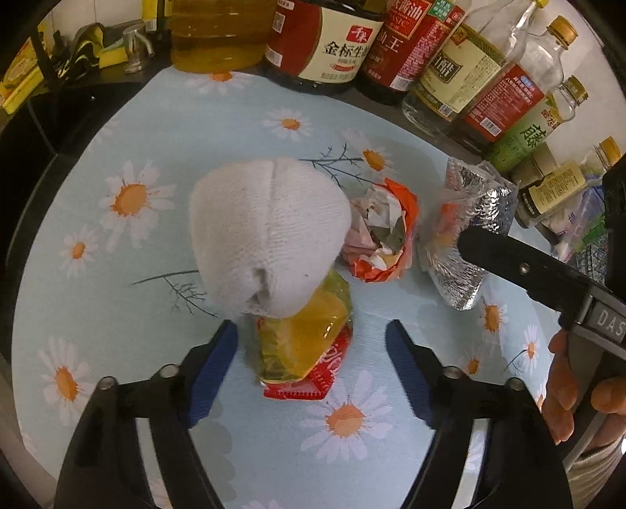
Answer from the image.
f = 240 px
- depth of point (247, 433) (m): 0.11
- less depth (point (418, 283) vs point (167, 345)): point (167, 345)
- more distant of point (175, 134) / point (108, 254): point (175, 134)
